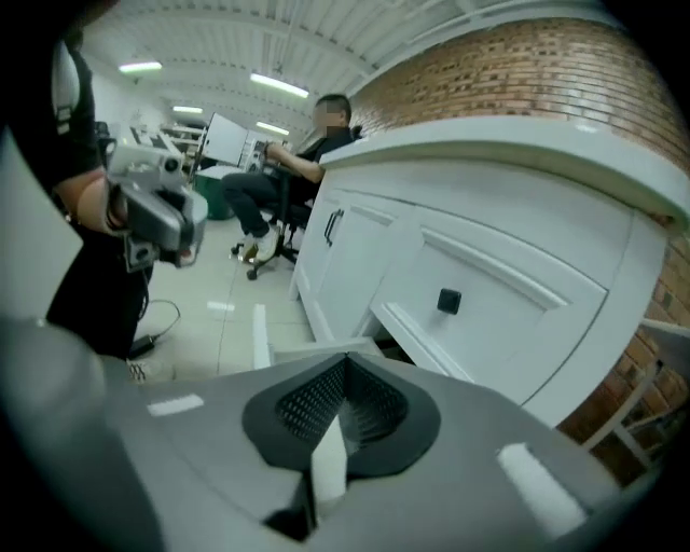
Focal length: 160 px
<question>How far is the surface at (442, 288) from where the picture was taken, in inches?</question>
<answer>7.9 inches</answer>
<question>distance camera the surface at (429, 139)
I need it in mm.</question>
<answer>201 millimetres</answer>
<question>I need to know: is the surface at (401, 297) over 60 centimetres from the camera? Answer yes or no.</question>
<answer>No</answer>
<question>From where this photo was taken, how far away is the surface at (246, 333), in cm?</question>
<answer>64.8 centimetres</answer>
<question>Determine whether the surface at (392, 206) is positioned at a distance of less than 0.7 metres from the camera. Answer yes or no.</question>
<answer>Yes</answer>
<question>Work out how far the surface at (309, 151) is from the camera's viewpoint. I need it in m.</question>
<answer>0.824 metres</answer>
